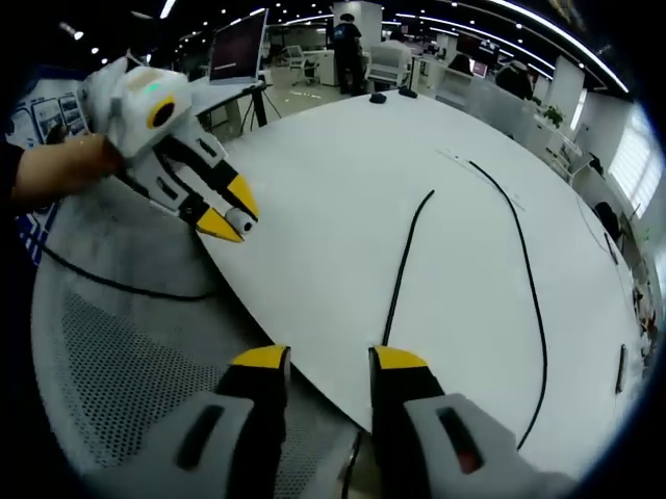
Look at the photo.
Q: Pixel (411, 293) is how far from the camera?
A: 28.0 cm
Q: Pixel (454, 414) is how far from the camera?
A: 4.8 cm
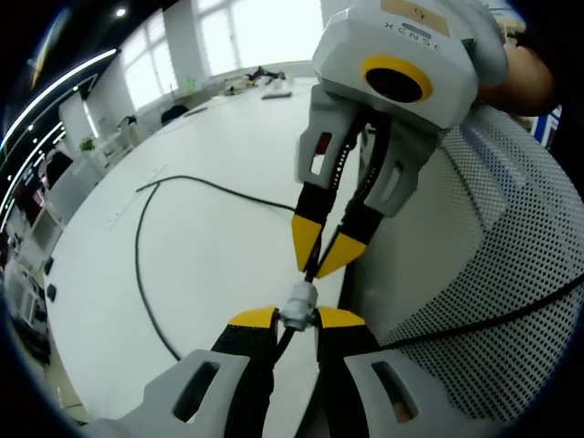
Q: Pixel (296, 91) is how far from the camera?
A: 96.8 cm
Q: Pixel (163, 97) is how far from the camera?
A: 212.6 cm
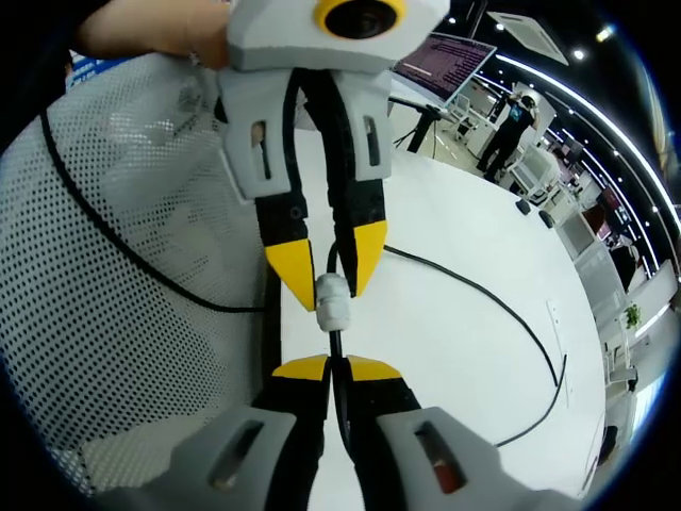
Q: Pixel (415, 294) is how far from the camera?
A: 27.0 cm
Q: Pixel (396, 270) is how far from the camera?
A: 28.4 cm
